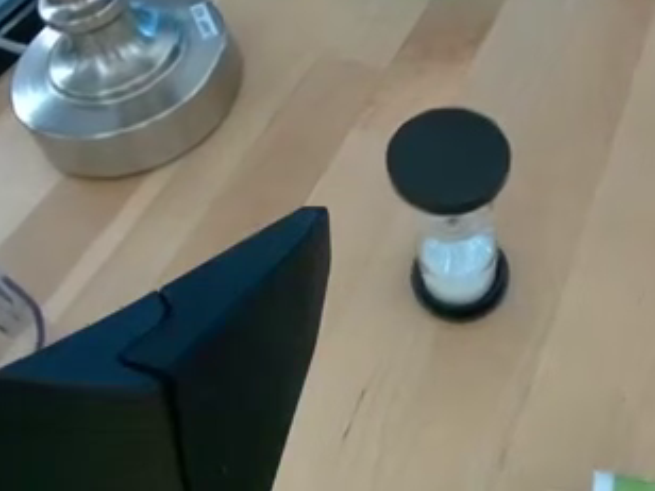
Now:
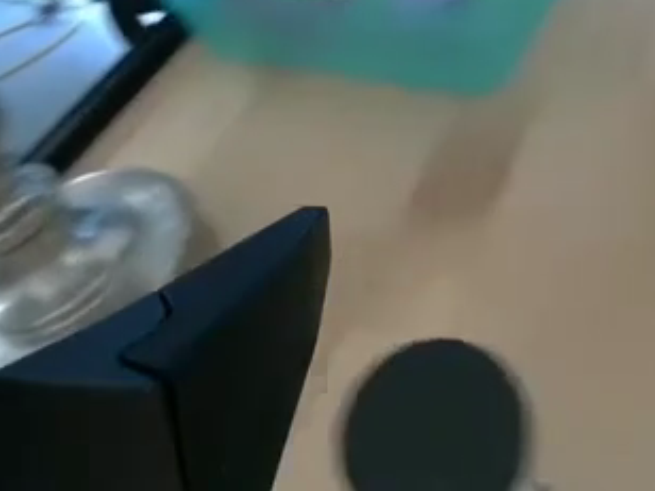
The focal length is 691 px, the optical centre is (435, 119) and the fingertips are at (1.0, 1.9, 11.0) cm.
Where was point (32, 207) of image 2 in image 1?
[110, 0]
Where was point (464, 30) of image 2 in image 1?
out of view
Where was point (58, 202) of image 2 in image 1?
[125, 1]
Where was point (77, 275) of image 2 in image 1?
[134, 65]
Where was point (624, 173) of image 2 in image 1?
[577, 48]
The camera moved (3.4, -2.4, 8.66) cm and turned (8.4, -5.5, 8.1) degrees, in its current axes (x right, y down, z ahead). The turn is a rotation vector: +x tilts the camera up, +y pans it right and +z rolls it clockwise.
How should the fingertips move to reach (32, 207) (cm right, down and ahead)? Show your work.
Same point in image 1: (110, 0)
Lens distortion: small
Without the rotation = (110, 0) rotated by (-8.4, 5.5, -8.1) degrees = (185, 145)
Disparity in x = 185 - 32 = 153 px
Pixels from centre = 185 - 435 = -250 px
Depth = (focal length · move right - pixels from centre · move ahead) / disparity = (691 · 3.4 - (-250) · 8.66) / 153 = (2349.4 - (-2165)) / 153 = 4514.4 / 153 = 29.5 cm
Right of the camera ≈ -17.4 cm
Down from the camera ≈ 3.8 cm
Offset = (right, down, depth) - fingertips = (-17.4, 3.8, 29.5) - (1.0, 1.9, 11.0) = (-18.4, 1.9, 18.5) cm
Is that point where the fingertips would close? no
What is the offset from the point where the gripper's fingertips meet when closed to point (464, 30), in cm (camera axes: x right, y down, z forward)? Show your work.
Same point in image 1: out of view, so can't triangulate
Depth by eye ≈ 36.9 cm
Right of the camera = (x - centre x) · depth / focal length = (464 - 435) · 36.9 / 691 = 1.5 cm
Down from the camera = (y - centre y) · depth / focal length = (30 - 119) · 36.9 / 691 = -4.8 cm
Offset = (right, down, depth) - fingertips = (1.5, -4.8, 36.9) - (1.0, 1.9, 11.0) = (0.5, -6.7, 25.9) cm
Is that point where the fingertips would close? no
